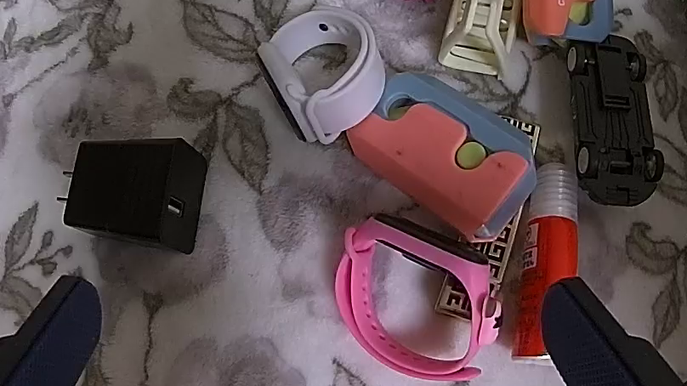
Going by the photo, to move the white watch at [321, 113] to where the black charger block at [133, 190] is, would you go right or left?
Left
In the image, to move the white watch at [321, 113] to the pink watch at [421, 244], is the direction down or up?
Down
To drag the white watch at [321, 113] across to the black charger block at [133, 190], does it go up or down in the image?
Down
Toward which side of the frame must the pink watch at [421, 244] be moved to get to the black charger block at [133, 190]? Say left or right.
Left
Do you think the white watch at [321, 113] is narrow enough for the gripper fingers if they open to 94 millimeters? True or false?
True
